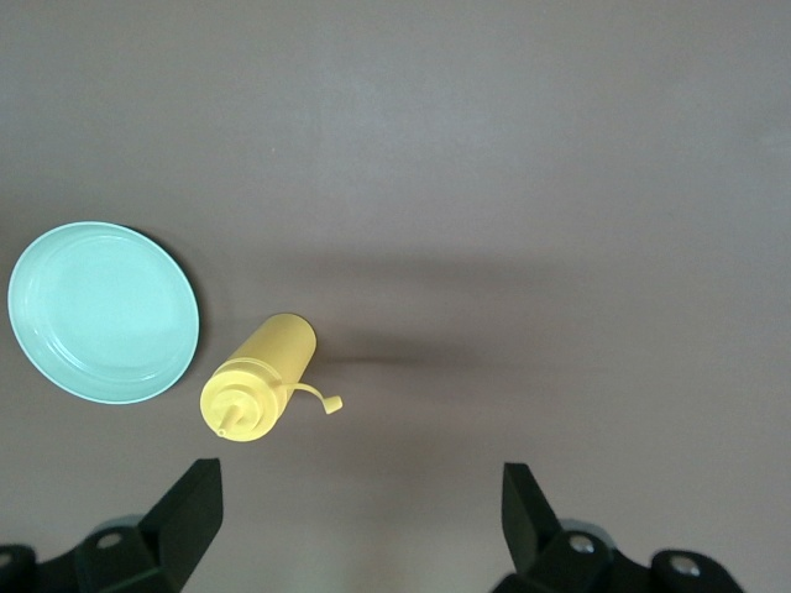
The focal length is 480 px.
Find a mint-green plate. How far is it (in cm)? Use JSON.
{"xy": [103, 308], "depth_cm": 51.7}
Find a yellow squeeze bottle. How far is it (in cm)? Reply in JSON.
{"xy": [245, 395], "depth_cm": 35.9}
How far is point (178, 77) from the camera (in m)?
0.466
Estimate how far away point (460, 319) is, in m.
0.523
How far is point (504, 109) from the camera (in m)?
0.472
